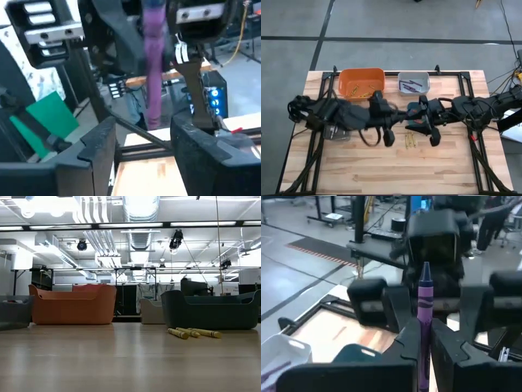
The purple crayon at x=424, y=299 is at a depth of 0.10 m.
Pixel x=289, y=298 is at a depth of 2.12 m.
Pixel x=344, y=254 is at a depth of 3.17 m.
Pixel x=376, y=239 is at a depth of 1.13 m.
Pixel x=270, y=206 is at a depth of 4.85 m.
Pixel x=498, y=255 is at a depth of 3.81 m.
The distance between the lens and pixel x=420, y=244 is 0.17 m.
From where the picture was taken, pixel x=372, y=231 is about 1.15 m away.
